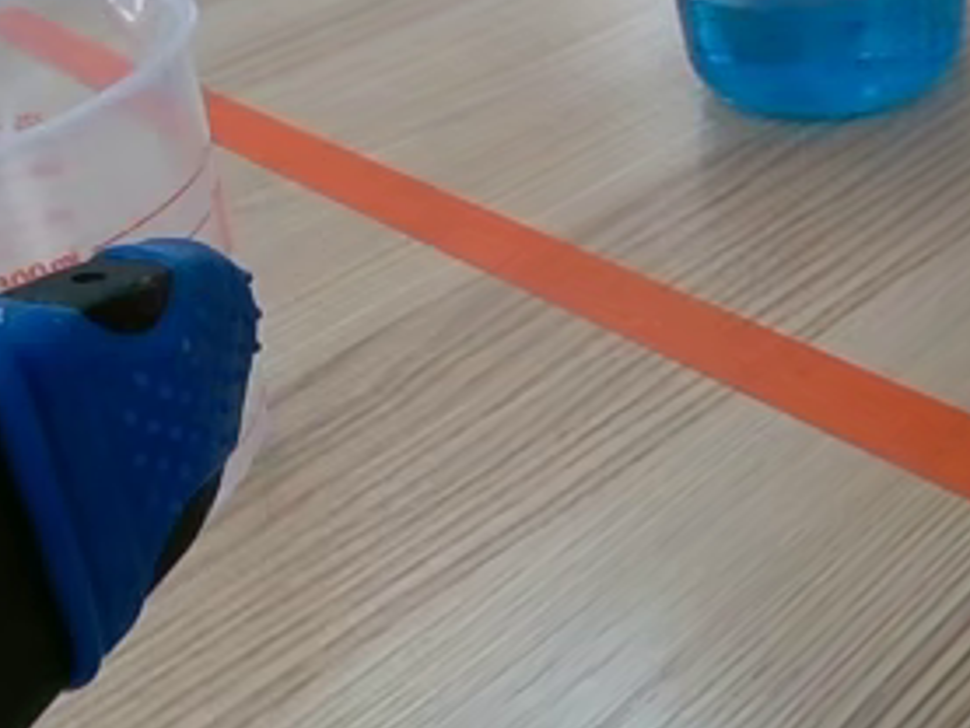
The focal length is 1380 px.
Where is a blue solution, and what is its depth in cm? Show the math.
Location: (835, 19)
Endpoints: (684, 19), (961, 19)
Size in the image = 961 - 684 = 277 px
Actual size: about 7.2 cm
Depth = focal length * actual size / size in the image = 1380 * 7.2 / 277 = 35.9 cm
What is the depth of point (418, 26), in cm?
46.9
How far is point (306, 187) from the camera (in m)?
0.371
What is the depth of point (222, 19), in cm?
49.9
